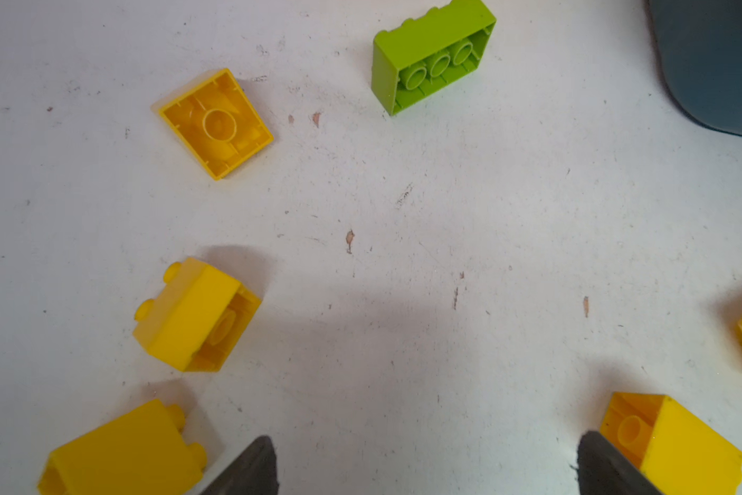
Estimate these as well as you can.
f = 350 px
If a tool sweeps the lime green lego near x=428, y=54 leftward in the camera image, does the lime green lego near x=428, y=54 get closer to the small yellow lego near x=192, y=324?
yes
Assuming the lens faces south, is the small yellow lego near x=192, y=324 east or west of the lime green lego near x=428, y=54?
east
